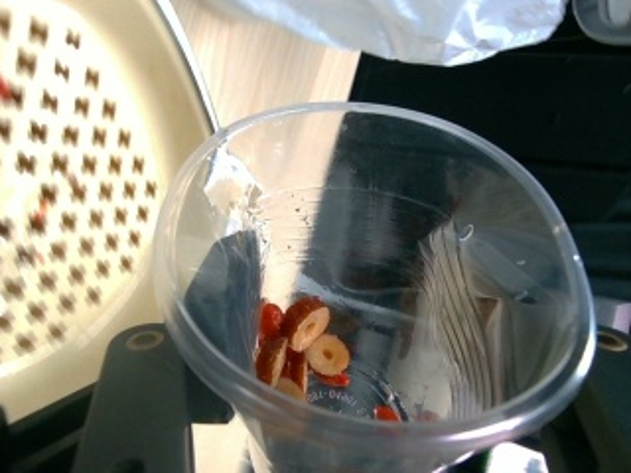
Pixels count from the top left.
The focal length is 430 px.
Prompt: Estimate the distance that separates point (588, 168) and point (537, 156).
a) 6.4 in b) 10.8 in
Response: a

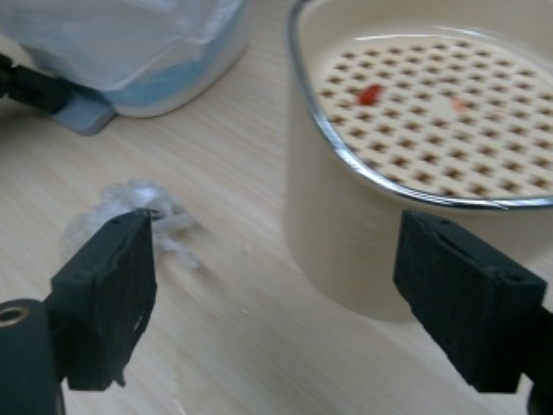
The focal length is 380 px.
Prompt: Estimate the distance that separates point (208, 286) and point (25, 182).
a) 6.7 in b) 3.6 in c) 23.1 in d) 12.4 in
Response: a

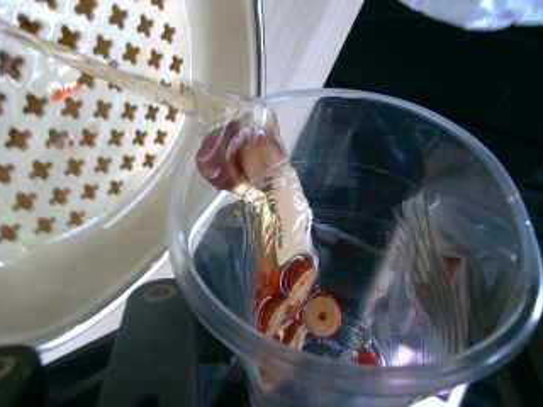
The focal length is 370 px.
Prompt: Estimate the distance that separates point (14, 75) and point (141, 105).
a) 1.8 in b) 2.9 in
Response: a

